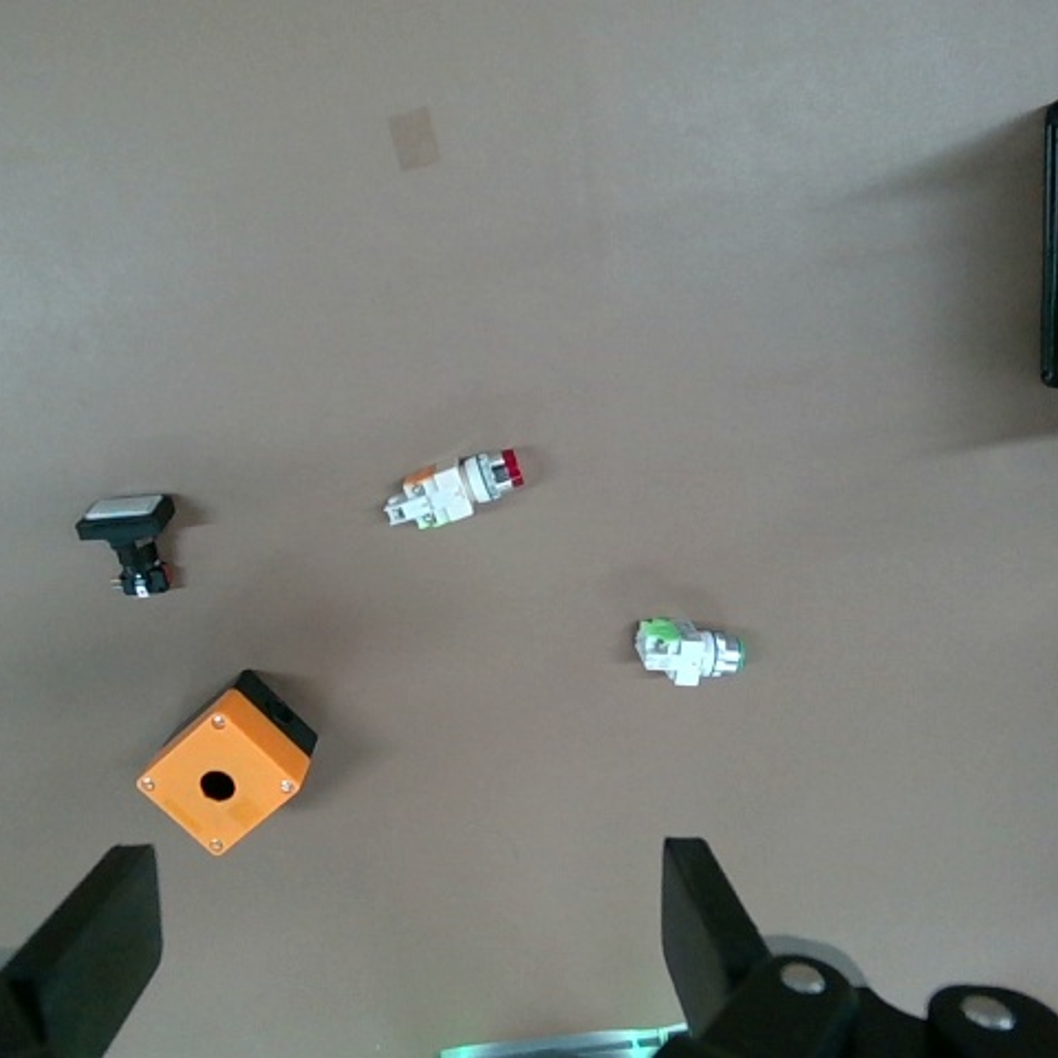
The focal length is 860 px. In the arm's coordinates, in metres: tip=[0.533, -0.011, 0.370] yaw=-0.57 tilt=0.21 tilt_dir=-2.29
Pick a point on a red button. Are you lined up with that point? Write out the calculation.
Red button: pixel (459, 486)
Spot straight below the gripper: (468, 470)
Error right in the image ≈ -0.005 m
Error up in the image ≈ -0.008 m
Image right, in the arm's axes = (cos(yaw), sin(yaw)) = (cos(-0.57), sin(-0.57)) = (0.842, -0.540)
Image up, in the arm's axes = (-sin(yaw), cos(yaw)) = (0.540, 0.842)
Move = error right · image right + error up · image up = -0.005 · (0.842, -0.540) + (-0.008) · (0.540, 0.842) = (-0.009, -0.004) m
New position = tip + move = (0.533, -0.011) + (-0.009, -0.004) = (0.524, -0.015) m
Distance to move = √((-0.009)² + (-0.004)²) = 0.010 m
Lined up (within 0.02 m)? 0.010 < 0.02, so yes
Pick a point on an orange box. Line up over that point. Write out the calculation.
Orange box: pixel (225, 765)
Spot straight below the gripper: (468, 470)
Error right in the image ≈ -0.152 m
Error up in the image ≈ -0.175 m
Image right, in the arm's axes = (cos(yaw), sin(yaw)) = (cos(-0.57), sin(-0.57)) = (0.842, -0.540)
Image up, in the arm's axes = (-sin(yaw), cos(yaw)) = (0.540, 0.842)
Move = error right · image right + error up · image up = -0.152 · (0.842, -0.540) + (-0.175) · (0.540, 0.842) = (-0.222, -0.065) m
New position = tip + move = (0.533, -0.011) + (-0.222, -0.065) = (0.311, -0.076) m
Distance to move = √((-0.222)² + (-0.065)²) = 0.231 m
Lined up already (within 0.02 m)? 0.231 ≥ 0.02, so no
